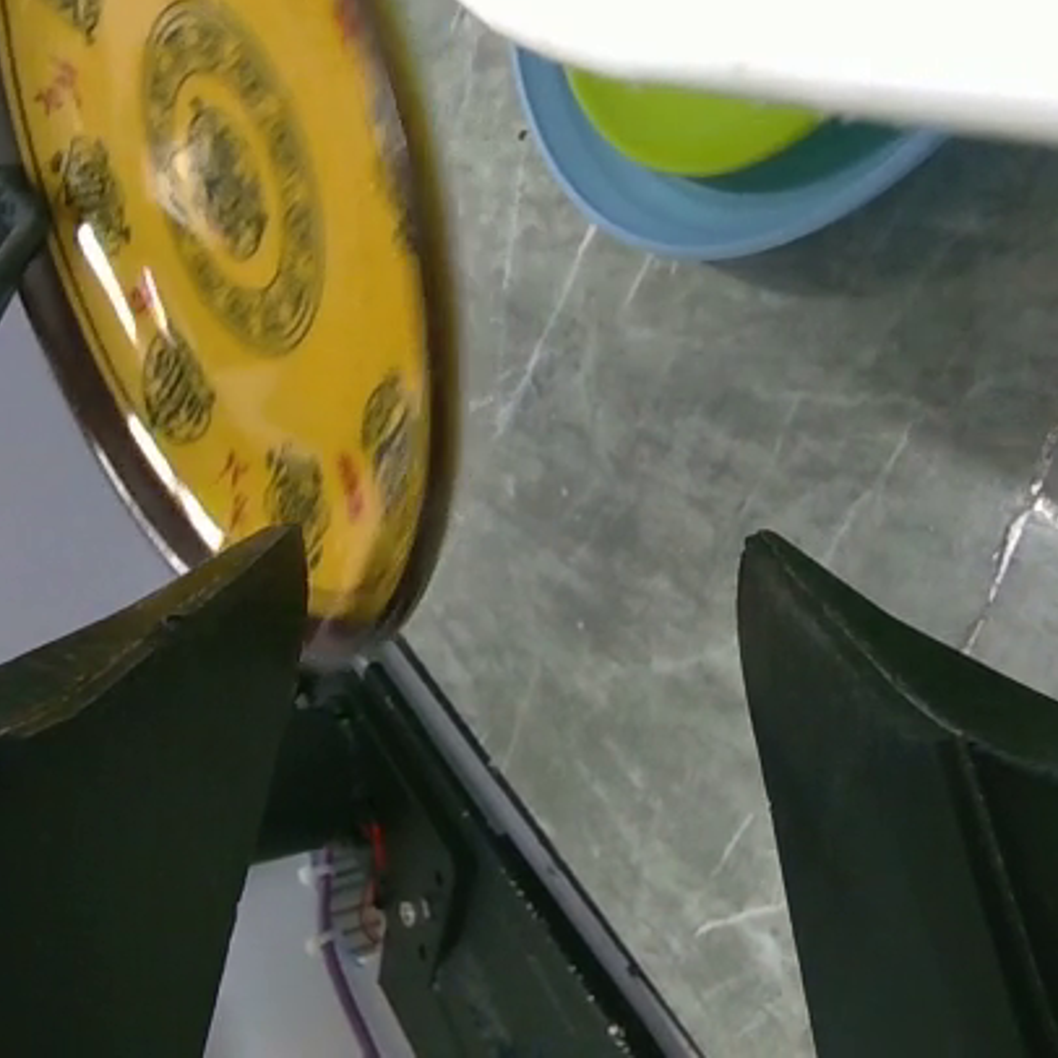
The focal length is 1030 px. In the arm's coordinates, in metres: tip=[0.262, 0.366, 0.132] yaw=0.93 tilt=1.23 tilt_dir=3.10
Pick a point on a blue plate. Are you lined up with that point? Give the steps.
Blue plate: pixel (783, 199)
Where the gripper would land if lowered vertically: (514, 554)
Gap right in the picture ≈ -0.046 m, ignoring height (the point only appears right of the landing spot because of the viewpoint)
Gap up in the picture ≈ 0.074 m
Picture right, in the arm's axes = (cos(yaw), sin(yaw)) = (cos(0.93), sin(0.93)) = (0.598, 0.802)
Picture up, in the arm's axes = (-sin(yaw), cos(yaw)) = (-0.802, 0.598)
Move = gap right * picture right + gap up * picture up = -0.046 * (0.598, 0.802) + 0.074 * (-0.802, 0.598) = (-0.087, 0.007) m
Target = tip + move = (0.262, 0.366) + (-0.087, 0.007) = (0.175, 0.373) m
Distance to move = sqrt((-0.087)^2 + 0.007^2) = 0.087 m
Lined up (within 0.02 m)? 0.087 >= 0.02, so no
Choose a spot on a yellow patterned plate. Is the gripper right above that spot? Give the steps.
Yellow patterned plate: pixel (175, 35)
Where the gripper would land if lowered vertically: (514, 554)
Gap right in the picture ≈ -0.031 m
Gap up in the picture ≈ 0.078 m
Picture right, in the arm's axes = (cos(yaw), sin(yaw)) = (cos(0.93), sin(0.93)) = (0.598, 0.802)
Picture up, in the arm's axes = (-sin(yaw), cos(yaw)) = (-0.802, 0.598)
Move = gap right * picture right + gap up * picture up = -0.031 * (0.598, 0.802) + 0.078 * (-0.802, 0.598) = (-0.081, 0.022) m
Target = tip + move = (0.262, 0.366) + (-0.081, 0.022) = (0.181, 0.388) m
Distance to move = sqrt((-0.081)^2 + 0.022^2) = 0.084 m
Lined up (within 0.02 m)? 0.084 >= 0.02, so no
